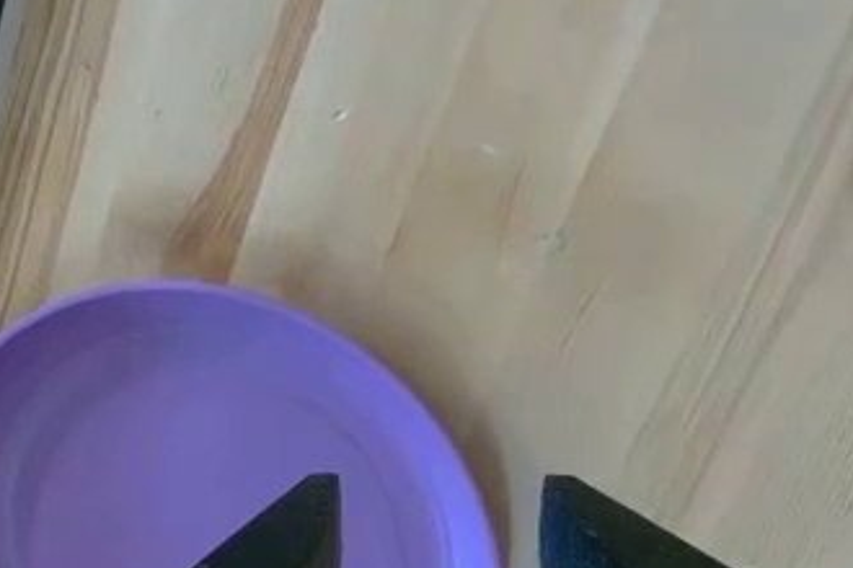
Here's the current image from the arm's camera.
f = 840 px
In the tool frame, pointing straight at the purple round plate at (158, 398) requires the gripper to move down.
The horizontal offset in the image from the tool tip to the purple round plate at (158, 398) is 82 mm left.
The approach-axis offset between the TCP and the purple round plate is 160 mm.
